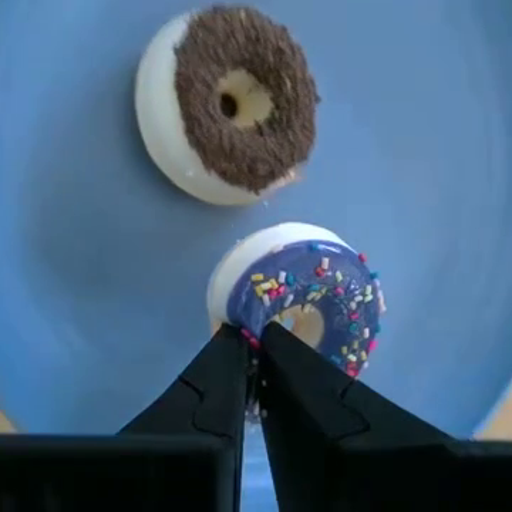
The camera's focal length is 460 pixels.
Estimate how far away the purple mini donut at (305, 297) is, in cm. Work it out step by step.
Real size ≈ 4.3 cm
Opposite edges: (217, 263), (380, 315)
Size in the image = √((380 - 217)² + (315 - 263)²) = 171 px
Depth = focal length × real size / size in the image = 460 × 4.3 / 171 = 11.6 cm
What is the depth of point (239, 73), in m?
0.114
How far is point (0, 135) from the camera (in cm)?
10.1
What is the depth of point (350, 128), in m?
0.144
